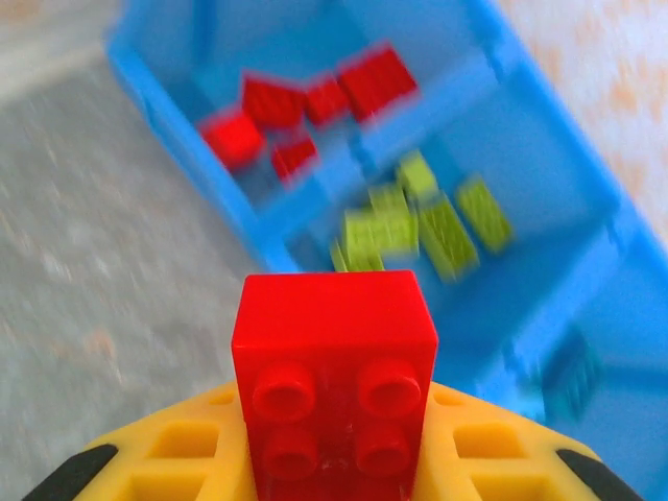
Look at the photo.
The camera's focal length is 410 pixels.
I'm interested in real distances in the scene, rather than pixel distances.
What is the distance between the spot at (406, 211) and the spot at (361, 172), measured point to point?
Answer: 4.6 inches
In this picture, how far from the camera is the spot at (406, 211)?
Answer: 13.3 inches
Tell me the distance between the camera and the spot at (357, 436).
Answer: 2.6 inches
what depth is the spot at (361, 172) at
Answer: 9.1 inches
